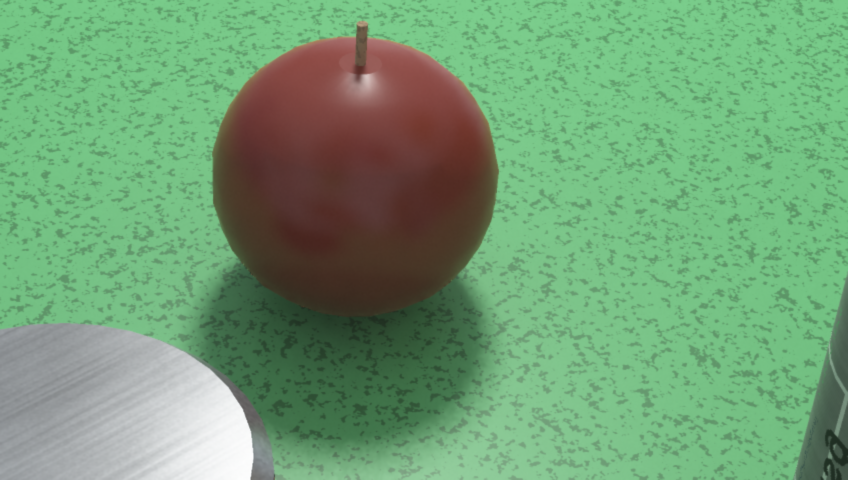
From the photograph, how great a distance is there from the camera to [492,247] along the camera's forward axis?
446mm

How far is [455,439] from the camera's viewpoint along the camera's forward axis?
0.390 meters

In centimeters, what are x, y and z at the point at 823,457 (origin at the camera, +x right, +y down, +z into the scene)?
(7.0, 3.8, 31.1)

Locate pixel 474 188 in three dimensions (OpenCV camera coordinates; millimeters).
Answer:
(11, -11, 395)

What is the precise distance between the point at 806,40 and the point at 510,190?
0.128m

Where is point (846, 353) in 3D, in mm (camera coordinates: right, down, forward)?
(71, 19, 299)

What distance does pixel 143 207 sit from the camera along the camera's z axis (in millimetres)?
450

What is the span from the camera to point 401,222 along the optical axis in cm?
38.5

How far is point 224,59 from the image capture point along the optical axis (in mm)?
509

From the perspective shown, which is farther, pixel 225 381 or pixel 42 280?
pixel 42 280

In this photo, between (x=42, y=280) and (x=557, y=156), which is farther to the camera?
(x=557, y=156)

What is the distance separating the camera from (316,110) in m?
0.385

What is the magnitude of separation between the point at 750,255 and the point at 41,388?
0.629ft

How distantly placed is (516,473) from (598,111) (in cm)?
14.9

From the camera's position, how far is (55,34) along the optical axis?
515 millimetres

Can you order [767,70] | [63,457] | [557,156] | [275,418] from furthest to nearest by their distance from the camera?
[767,70], [557,156], [275,418], [63,457]

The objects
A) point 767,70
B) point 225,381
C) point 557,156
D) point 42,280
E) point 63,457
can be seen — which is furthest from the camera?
point 767,70

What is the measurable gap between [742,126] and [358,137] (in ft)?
0.513

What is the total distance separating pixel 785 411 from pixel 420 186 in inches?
3.91

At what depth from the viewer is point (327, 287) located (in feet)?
1.290

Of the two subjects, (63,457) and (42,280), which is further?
(42,280)

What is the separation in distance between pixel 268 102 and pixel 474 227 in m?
0.054

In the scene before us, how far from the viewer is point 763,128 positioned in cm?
49.8
